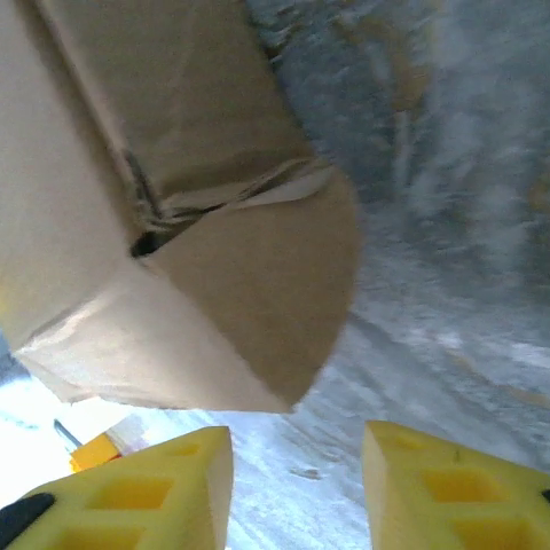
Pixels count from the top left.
What's the approach distance from the fingertips to the cardboard at 226,320? I need it in cm. Reply in plain English.
Answer: Depth-wise, along the approach, the cardboard at 226,320 lies in front of the fingers by 1.1cm.
left/right distance from the fingertips to the cardboard at 226,320
I need it in cm. Reply in plain English.
Answer: The off-center distance of the cardboard at 226,320 from the gripper centerline is 1.5cm to the left.
wrist cam says up or down from the tool axis for the cardboard at 226,320? Reply in plain English.
Answer: For the fingers to point right at the cardboard at 226,320, the wrist-cam view says move up.
